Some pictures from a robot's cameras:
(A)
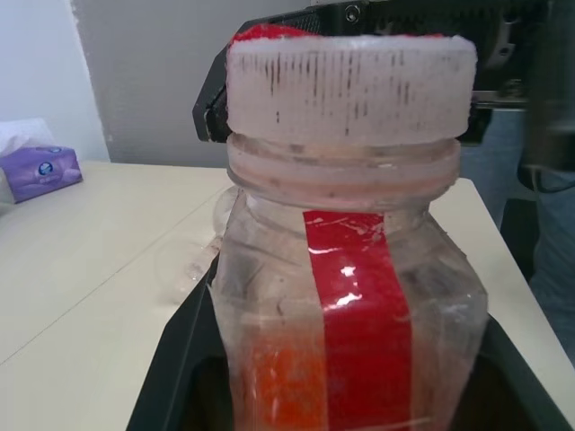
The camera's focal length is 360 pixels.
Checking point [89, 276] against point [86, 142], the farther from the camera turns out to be point [86, 142].
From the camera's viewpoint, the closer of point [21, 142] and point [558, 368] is point [558, 368].
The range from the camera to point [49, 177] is 581 millimeters.
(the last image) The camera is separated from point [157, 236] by 433 millimeters.
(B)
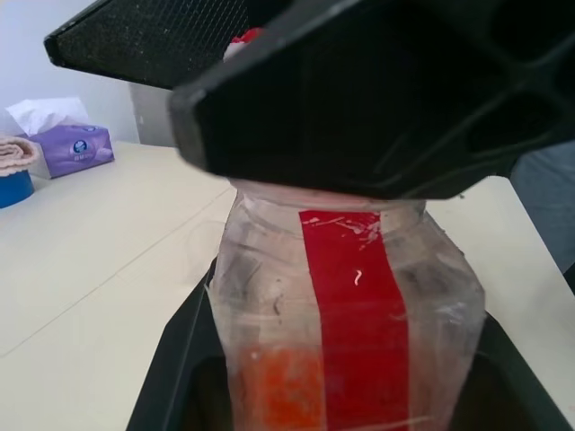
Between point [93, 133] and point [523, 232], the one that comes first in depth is point [523, 232].
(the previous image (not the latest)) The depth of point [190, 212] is 494 millimeters.
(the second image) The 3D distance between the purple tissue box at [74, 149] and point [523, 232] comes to 662 millimeters.
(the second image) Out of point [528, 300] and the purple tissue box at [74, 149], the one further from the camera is the purple tissue box at [74, 149].
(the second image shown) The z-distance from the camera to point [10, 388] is 222 millimeters.
